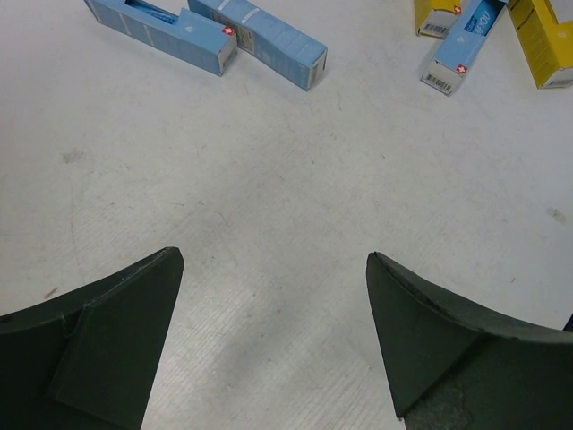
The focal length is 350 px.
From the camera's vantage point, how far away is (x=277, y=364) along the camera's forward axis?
0.941 feet

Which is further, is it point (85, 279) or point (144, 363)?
point (85, 279)

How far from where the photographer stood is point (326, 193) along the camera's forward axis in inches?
13.30

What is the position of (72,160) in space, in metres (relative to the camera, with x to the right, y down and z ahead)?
(-0.205, -0.056, 0.336)

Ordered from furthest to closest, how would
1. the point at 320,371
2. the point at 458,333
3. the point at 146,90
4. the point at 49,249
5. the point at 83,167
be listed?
the point at 146,90 → the point at 83,167 → the point at 49,249 → the point at 320,371 → the point at 458,333

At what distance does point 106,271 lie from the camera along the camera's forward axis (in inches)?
11.96

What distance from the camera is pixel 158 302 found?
0.412 feet

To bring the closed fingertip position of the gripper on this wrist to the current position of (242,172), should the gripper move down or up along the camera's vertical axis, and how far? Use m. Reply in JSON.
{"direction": "up", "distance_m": 0.062}

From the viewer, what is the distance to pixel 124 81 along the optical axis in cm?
36.8

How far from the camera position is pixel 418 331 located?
0.093 metres

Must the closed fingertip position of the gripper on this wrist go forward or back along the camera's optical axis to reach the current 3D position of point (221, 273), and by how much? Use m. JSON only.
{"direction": "forward", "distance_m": 0.159}

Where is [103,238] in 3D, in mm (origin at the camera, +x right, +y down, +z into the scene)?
(-162, 18, 313)

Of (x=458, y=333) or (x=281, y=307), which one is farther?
(x=281, y=307)

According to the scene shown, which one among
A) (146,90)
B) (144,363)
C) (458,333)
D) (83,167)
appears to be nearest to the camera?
(458,333)

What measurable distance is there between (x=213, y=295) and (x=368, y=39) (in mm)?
330

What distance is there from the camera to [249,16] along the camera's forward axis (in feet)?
1.160

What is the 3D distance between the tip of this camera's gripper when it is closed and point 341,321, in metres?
0.175

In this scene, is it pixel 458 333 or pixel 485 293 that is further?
pixel 485 293

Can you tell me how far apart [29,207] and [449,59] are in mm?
432

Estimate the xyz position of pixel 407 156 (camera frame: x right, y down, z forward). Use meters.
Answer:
(0.125, -0.063, 0.355)

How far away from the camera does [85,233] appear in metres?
0.314

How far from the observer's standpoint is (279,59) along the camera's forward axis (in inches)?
14.11

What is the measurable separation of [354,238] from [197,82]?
9.07 inches

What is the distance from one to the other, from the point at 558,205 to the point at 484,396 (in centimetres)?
37.2

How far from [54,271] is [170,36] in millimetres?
251

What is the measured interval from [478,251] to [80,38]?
1.543ft

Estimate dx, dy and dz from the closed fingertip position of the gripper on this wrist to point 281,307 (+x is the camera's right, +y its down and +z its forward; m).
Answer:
(0.002, 0.059, 0.152)
